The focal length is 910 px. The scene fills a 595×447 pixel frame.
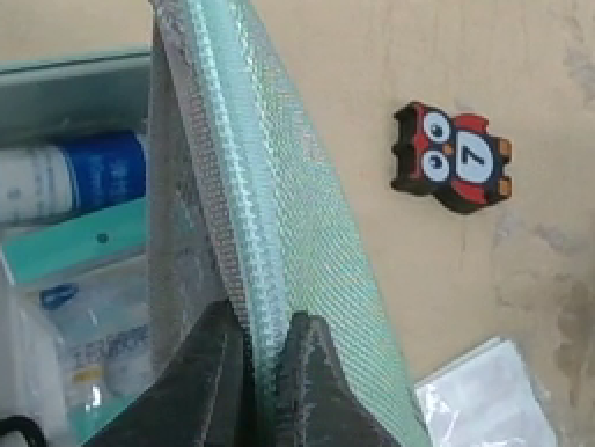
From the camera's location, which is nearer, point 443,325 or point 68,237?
point 68,237

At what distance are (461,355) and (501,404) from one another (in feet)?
0.106

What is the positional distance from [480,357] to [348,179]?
118 millimetres

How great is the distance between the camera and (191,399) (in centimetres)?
10.3

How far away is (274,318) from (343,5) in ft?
1.355

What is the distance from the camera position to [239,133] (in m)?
0.130

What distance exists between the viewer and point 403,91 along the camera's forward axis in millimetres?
515

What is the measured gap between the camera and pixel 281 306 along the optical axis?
12.6 centimetres

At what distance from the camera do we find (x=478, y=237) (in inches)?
20.14

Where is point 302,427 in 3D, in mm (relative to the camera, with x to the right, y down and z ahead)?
(1, 21, 94)

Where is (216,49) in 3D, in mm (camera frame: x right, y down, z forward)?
(-12, -26, 132)

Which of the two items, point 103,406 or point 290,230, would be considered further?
point 103,406

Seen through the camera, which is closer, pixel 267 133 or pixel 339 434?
pixel 339 434

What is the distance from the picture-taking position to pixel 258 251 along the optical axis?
0.126 m

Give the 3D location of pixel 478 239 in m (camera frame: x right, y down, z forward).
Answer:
(0.102, 0.009, 0.511)

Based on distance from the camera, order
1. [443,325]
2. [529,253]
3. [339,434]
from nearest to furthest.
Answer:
1. [339,434]
2. [443,325]
3. [529,253]

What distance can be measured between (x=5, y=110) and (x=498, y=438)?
0.973 feet

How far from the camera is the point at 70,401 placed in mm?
366

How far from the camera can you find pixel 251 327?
12.6 centimetres

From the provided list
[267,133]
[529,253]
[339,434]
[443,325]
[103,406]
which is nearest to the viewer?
[339,434]

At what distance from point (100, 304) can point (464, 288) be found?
0.705 ft

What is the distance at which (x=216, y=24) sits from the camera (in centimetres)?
13.3

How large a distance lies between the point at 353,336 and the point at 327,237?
1.8 centimetres
